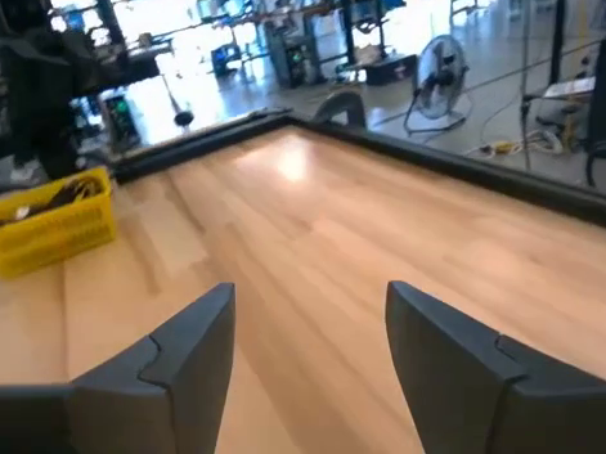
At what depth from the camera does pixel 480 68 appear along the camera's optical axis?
4103 mm

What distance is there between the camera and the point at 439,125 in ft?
10.088

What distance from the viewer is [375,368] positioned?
9.76 inches

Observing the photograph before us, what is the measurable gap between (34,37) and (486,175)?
0.469 metres

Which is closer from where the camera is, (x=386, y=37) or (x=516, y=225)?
(x=516, y=225)

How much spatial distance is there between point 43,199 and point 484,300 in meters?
0.492

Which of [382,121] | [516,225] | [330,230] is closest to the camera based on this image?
[516,225]

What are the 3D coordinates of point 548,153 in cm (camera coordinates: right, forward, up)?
(132.0, 233.7, 39.5)

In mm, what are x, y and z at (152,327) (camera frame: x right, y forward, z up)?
(-116, 313, -77)

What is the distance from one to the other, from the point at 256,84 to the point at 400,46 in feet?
5.682

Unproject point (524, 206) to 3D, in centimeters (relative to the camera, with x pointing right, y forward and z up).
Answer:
(18.9, 37.0, 1.8)

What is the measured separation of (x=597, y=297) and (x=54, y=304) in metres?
0.418

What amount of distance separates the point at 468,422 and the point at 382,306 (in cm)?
22.2

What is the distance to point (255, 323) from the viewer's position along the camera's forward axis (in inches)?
11.76

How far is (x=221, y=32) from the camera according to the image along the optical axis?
15.593 ft

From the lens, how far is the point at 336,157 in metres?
0.550

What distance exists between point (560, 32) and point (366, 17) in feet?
7.444

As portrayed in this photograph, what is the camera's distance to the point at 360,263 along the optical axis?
1.115 feet

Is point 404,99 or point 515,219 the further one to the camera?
point 404,99

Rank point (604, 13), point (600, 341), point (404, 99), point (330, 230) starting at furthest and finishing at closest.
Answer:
point (404, 99) > point (604, 13) > point (330, 230) > point (600, 341)

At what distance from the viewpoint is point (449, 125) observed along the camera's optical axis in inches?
118.50

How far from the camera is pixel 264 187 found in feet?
1.669

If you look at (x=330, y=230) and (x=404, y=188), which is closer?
(x=330, y=230)
